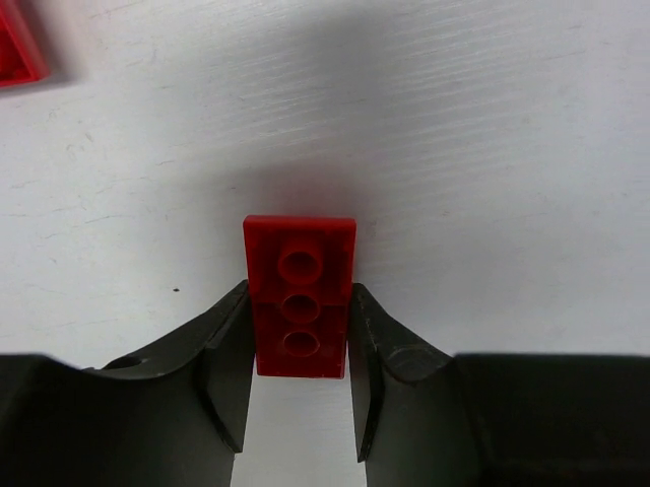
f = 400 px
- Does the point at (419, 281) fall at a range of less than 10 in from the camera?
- Yes
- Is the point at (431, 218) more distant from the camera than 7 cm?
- Yes
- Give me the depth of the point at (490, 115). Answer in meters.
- The camera is 0.118 m from the point at (490, 115).
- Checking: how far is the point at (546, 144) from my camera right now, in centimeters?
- 12.2 cm, roughly.
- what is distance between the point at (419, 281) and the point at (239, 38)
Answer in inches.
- Around 4.1 in, point to point.
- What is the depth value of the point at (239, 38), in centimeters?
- It's roughly 11.1 cm from the lens.
